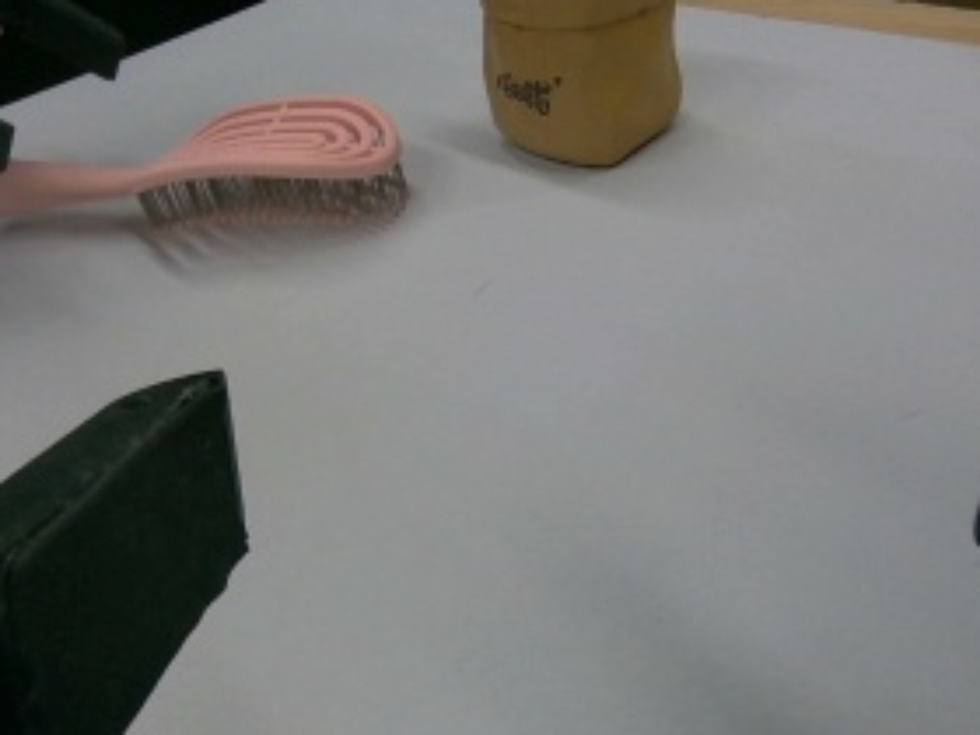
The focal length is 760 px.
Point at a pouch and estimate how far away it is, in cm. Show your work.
Location: (582, 40)
Edges: (486, 52), (675, 41)
Size in pixels = √((675 − 486)² + (52 − 41)²) = 189 px
Physical size ≈ 7.5 cm
Depth = focal length × physical size / size in pixels = 760 × 7.5 / 189 = 30.2 cm
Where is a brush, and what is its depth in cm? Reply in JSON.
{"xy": [208, 162], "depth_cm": 30.8}
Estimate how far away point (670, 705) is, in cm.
15.0
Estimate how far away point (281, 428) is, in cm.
22.9
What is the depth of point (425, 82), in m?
0.420
